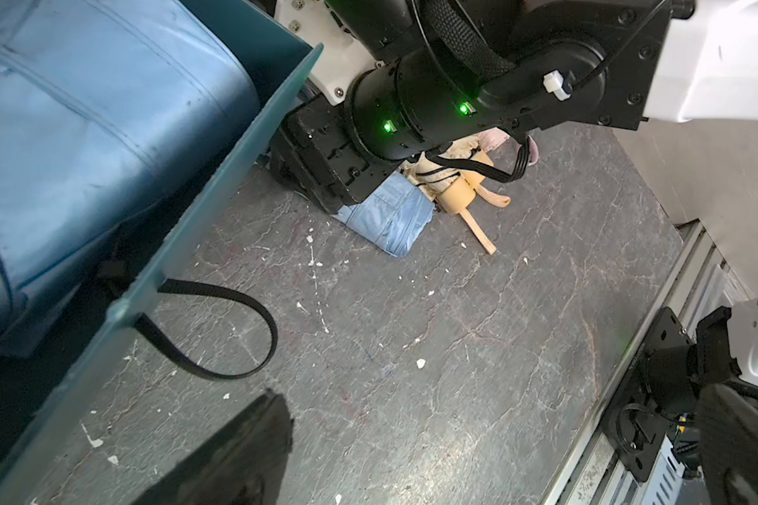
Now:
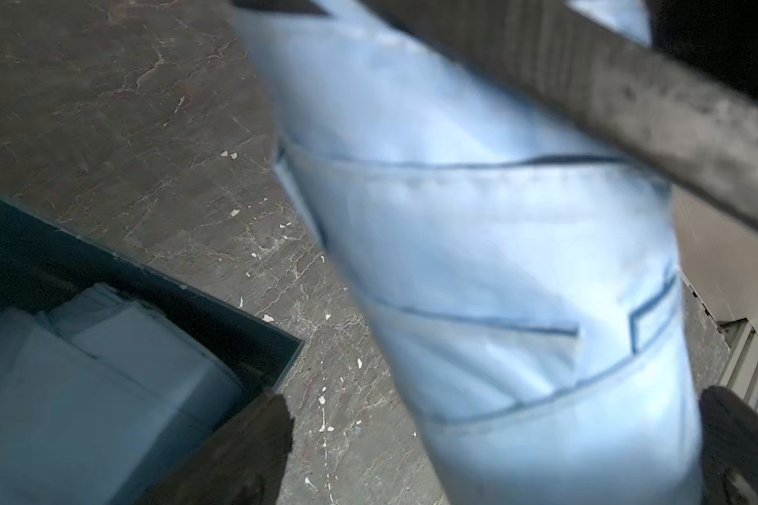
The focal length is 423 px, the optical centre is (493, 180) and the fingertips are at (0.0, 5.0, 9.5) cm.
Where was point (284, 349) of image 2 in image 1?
[292, 62]
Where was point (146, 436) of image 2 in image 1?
[177, 101]
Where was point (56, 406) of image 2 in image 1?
[88, 45]
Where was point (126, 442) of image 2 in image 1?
[159, 97]
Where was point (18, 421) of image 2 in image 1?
[52, 47]
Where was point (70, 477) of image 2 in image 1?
[104, 103]
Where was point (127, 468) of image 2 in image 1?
[161, 122]
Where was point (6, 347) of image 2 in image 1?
out of view
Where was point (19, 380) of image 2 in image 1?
[47, 16]
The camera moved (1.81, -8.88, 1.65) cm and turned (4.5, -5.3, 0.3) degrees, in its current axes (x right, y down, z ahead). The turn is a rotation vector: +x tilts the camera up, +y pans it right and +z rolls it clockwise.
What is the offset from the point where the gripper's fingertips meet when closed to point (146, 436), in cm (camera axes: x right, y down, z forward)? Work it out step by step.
In image 1: (177, 101)
Lens distortion: small
Corrected for the turn = (177, 101) rotated by (-4.5, 5.3, -0.3) degrees = (237, 140)
Parallax in y = 140 - 436 = -296 px
Pixels from centre = 140 - 180 = -40 px
Depth = (focal length × move down - pixels from centre × move ahead) / parallax = (423 × (-8.88) - (-40) × 1.65) / (-296) = (-3756.24 - (-66)) / (-296) = -3690.24 / (-296) = 12.5 cm
Right of the camera ≈ -10.3 cm
Down from the camera ≈ 7.1 cm
Offset = (right, down, depth) - fingertips = (-10.3, 7.1, 12.5) - (0.0, 5.0, 9.5) = (-10.3, 2.1, 3.0) cm
Between the fingers? no
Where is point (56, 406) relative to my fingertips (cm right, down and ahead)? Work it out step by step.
In image 1: (88, 45)
Lens distortion: small
Corrected for the turn = (88, 45) rotated by (-4.5, 5.3, -0.3) degrees = (164, 91)
Parallax in y = 91 - 406 = -315 px
Pixels from centre = 91 - 180 = -89 px
Depth = (focal length × move down - pixels from centre × move ahead) / parallax = (423 × (-8.88) - (-89) × 1.65) / (-315) = (-3756.24 - (-146.85)) / (-315) = -3609.39 / (-315) = 11.5 cm
Right of the camera ≈ -11.9 cm
Down from the camera ≈ 5.8 cm
Offset = (right, down, depth) - fingertips = (-11.9, 5.8, 11.5) - (0.0, 5.0, 9.5) = (-11.9, 0.8, 2.0) cm
Between the fingers? no
